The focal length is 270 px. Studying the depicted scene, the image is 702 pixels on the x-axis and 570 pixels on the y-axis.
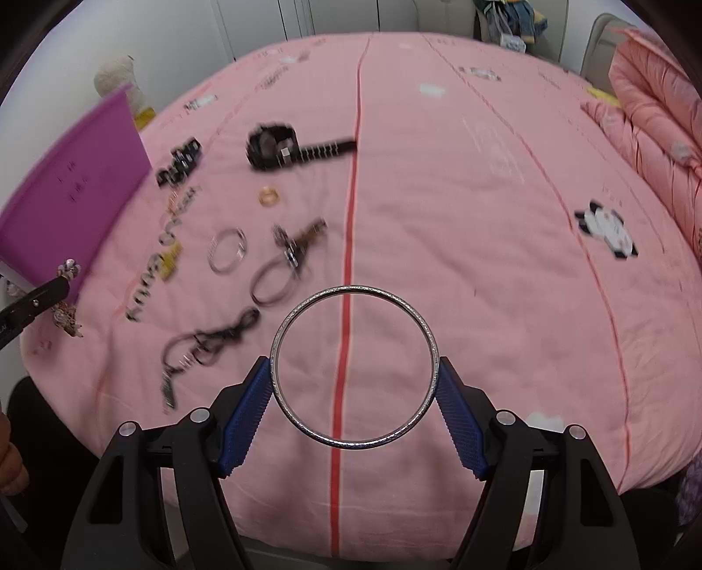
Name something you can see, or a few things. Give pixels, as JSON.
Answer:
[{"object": "thin silver bangle", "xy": [354, 367]}]

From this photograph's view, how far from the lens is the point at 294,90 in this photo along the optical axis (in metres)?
0.424

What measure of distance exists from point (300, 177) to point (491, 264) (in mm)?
214

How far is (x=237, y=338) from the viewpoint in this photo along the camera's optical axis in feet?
0.612

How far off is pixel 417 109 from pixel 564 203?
26.2 cm

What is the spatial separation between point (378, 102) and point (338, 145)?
7.06 inches

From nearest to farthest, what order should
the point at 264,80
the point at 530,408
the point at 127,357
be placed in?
the point at 530,408
the point at 127,357
the point at 264,80

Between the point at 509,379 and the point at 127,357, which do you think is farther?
the point at 127,357

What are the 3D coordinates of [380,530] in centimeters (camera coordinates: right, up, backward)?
(1.8, -14.5, -12.2)

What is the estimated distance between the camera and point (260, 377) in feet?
0.318

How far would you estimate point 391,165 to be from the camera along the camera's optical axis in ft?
0.883

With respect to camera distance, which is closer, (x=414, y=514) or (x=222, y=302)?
(x=414, y=514)

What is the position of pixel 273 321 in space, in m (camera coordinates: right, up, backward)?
(-0.058, -0.016, -0.192)

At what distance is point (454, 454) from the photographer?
0.139 meters

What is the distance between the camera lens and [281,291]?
0.671ft

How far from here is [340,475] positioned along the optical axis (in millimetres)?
140

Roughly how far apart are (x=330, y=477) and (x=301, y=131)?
400 mm

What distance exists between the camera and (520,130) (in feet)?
1.021
